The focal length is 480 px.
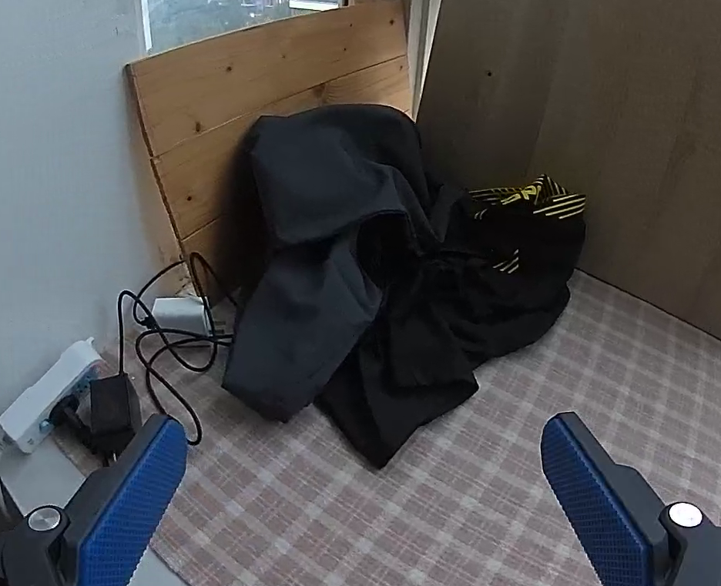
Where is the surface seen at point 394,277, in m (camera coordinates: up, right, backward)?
(0.016, 0.035, -0.480)

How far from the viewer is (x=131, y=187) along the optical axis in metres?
0.41

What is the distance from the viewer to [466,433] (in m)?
0.40

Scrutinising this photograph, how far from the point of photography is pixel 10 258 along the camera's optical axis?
311mm

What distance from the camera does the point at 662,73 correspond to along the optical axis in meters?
0.42

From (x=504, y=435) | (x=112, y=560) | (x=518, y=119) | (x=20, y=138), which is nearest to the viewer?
(x=112, y=560)

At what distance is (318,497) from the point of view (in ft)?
1.15

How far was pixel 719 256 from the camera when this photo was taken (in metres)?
0.45

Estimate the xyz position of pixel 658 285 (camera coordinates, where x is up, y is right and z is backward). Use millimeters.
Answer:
(7, 380, -515)

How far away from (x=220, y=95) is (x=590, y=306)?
0.48 metres

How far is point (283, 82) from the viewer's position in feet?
1.60

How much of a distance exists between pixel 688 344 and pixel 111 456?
0.64 metres

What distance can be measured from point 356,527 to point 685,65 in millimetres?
579

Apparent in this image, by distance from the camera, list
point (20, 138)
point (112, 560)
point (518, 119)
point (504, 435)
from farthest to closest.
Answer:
point (518, 119)
point (504, 435)
point (20, 138)
point (112, 560)

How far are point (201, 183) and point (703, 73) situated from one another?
569mm

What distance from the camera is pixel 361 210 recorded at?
1.459ft

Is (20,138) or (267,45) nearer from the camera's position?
(20,138)

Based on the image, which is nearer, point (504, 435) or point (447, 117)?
point (504, 435)

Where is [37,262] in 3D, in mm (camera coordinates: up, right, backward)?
(24, -280, -339)

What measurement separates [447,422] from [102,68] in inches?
17.02

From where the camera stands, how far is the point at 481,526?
0.33 meters

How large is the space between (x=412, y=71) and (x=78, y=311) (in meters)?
0.59
